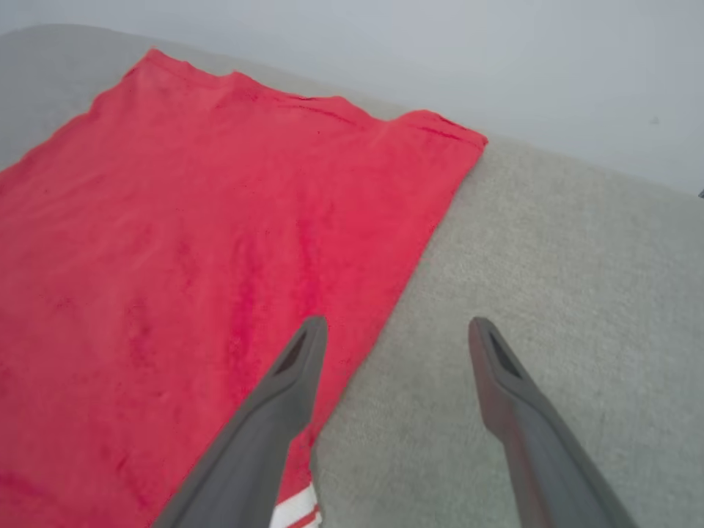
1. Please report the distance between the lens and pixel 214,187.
11.1 inches, roughly.
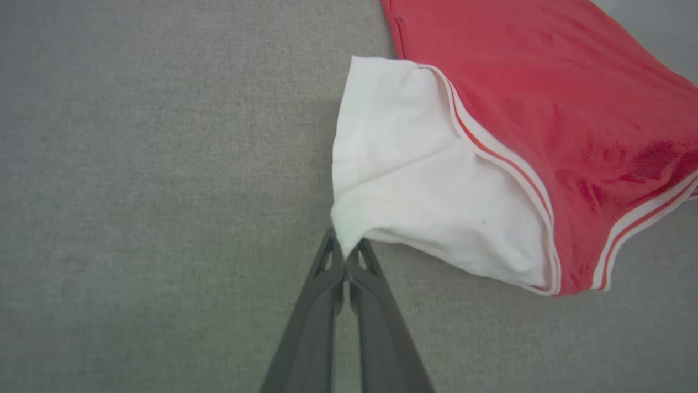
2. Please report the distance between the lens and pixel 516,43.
9.8 inches, roughly.
